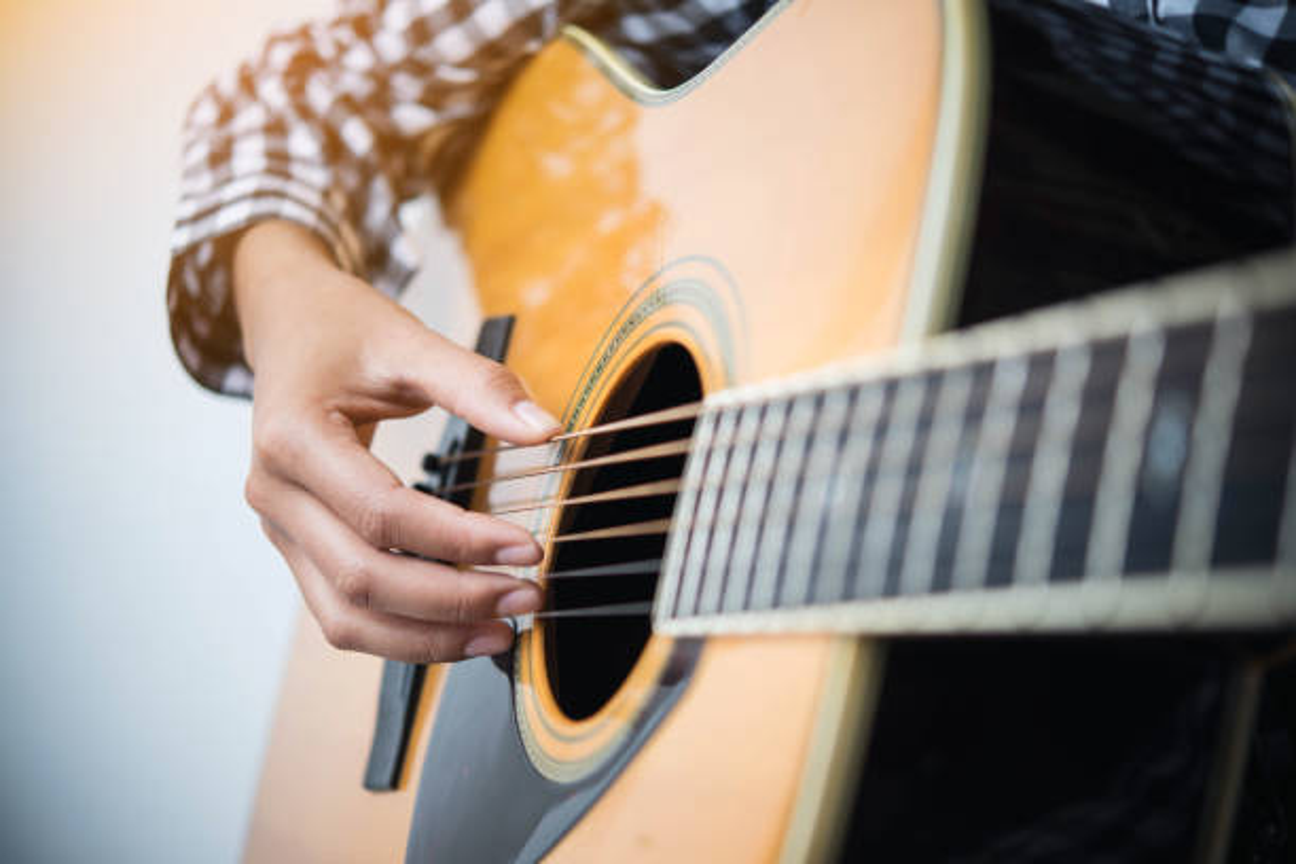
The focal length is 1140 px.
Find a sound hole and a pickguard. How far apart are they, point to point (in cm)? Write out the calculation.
Sound hole: at (617, 638), depth: about 32.2 cm
Pickguard: at (502, 774), depth: about 29.8 cm
Difference in the image plane: about 4.3 cm
Depth difference = 32.2 - 29.8 = 2.4 cm
Distance = sqrt(difference in the image plane^2 + depth difference^2) = sqrt(4.3^2 + 2.4^2) = 4.9 cm
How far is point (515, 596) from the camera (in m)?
0.296
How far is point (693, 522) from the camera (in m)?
0.235
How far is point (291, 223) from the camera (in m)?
0.454
